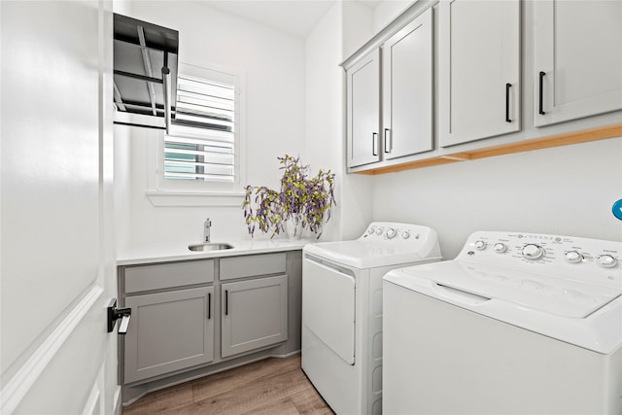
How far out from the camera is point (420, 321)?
1166 mm

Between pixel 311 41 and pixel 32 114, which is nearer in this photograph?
pixel 32 114

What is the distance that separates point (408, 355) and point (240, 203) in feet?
6.38

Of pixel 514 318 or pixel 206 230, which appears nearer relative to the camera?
pixel 514 318

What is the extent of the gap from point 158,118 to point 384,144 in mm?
1543

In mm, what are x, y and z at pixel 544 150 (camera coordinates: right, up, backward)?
(1154, 283, -1419)

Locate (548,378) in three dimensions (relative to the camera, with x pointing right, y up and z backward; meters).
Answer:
(0.64, -0.46, -0.77)

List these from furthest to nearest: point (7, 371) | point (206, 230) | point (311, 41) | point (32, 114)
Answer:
point (311, 41) > point (206, 230) > point (32, 114) > point (7, 371)

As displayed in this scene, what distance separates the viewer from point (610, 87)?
3.17 ft

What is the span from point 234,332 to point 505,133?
204 centimetres

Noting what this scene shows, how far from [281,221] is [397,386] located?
5.28 feet

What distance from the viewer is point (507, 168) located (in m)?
1.57

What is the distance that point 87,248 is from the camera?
0.60m

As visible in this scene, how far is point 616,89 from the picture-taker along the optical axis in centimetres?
95

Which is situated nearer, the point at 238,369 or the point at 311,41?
the point at 238,369

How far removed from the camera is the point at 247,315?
6.95ft

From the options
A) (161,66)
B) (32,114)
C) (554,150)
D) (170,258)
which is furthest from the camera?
(170,258)

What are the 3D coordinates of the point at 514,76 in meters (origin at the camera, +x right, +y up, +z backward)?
(0.87, 0.56, -1.22)

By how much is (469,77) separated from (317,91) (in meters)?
1.65

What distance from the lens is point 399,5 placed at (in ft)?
7.24

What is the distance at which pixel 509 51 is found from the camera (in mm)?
1237

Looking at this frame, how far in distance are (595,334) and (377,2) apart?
2.69 metres

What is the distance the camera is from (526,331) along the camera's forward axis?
0.83 meters
